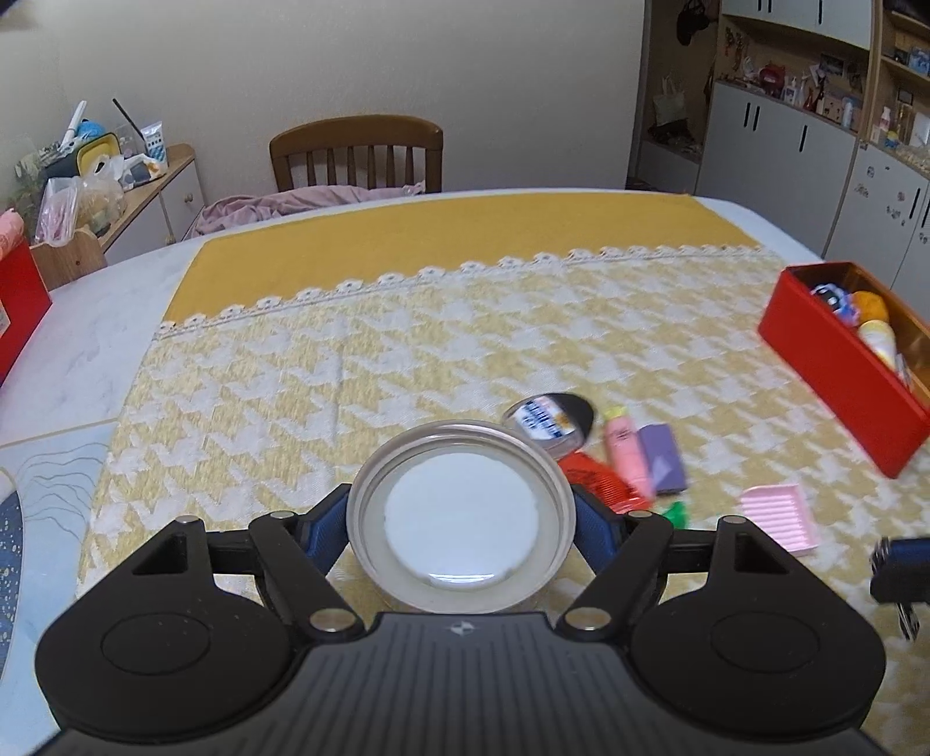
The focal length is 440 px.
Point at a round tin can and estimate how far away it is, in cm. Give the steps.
Pixel: (460, 515)
Edge pixels: (346, 516), (575, 516)
Apparent size = 575 − 346 = 229 px
Physical size ≈ 7.0 cm
Depth = focal length × physical size ÷ apparent size = 440 × 7.0 ÷ 229 = 13.4 cm
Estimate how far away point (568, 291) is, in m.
0.34
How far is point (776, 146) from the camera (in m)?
1.53
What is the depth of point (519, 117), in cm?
104.2
